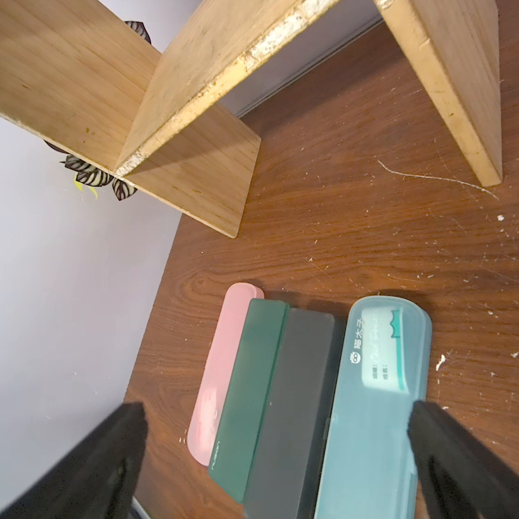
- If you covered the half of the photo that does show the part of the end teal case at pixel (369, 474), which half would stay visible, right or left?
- Left.
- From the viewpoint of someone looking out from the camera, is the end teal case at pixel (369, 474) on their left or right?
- Right.
